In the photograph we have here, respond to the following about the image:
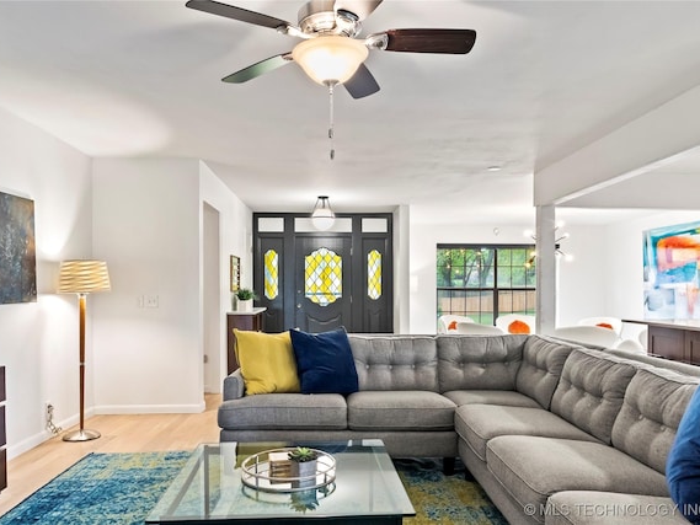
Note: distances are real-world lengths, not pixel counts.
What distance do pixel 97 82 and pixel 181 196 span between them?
2.13 metres

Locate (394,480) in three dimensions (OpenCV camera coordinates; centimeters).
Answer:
(19, 94, 247)

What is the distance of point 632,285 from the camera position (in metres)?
9.97

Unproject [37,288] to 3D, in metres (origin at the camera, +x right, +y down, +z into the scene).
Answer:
(-2.36, 0.20, 4.34)

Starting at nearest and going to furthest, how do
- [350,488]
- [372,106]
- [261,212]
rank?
[350,488] → [372,106] → [261,212]

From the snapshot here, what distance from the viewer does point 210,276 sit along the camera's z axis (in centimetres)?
651

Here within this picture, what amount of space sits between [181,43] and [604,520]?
2.68m

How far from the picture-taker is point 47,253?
451 centimetres

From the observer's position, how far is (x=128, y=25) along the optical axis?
2.57 meters

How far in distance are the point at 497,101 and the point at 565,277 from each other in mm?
8258

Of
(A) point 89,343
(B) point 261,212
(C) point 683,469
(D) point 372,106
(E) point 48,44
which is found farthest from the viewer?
(B) point 261,212

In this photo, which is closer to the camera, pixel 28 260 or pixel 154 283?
pixel 28 260

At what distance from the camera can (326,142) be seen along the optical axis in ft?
15.8

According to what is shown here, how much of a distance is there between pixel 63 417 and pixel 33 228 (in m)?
1.61

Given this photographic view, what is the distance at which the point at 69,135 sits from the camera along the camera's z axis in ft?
14.9

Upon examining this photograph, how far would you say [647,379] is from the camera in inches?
103

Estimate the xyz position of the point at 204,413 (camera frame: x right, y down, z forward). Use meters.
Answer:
(-1.36, 1.42, 5.36)

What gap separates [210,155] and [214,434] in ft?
8.12

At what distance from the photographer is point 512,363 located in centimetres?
416

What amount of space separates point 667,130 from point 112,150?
14.3 feet

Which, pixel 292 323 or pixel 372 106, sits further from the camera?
pixel 292 323

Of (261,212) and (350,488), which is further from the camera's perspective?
(261,212)

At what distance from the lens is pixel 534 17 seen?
249 centimetres
